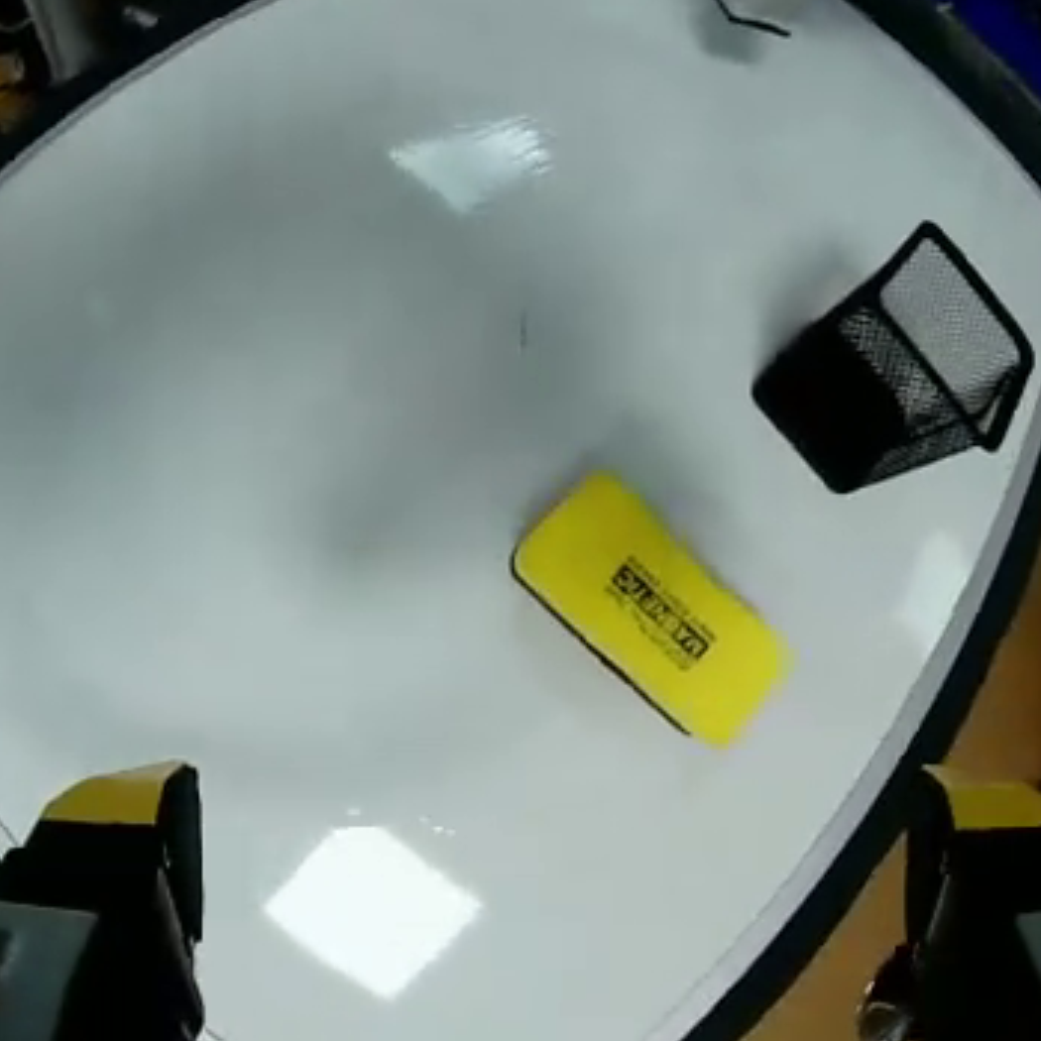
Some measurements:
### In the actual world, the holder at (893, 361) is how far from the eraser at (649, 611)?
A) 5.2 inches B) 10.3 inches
A

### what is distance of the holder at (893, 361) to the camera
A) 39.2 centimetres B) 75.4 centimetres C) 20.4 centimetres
C

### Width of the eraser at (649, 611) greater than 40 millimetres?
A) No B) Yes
B

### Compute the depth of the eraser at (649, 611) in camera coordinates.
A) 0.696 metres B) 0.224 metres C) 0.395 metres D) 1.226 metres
B

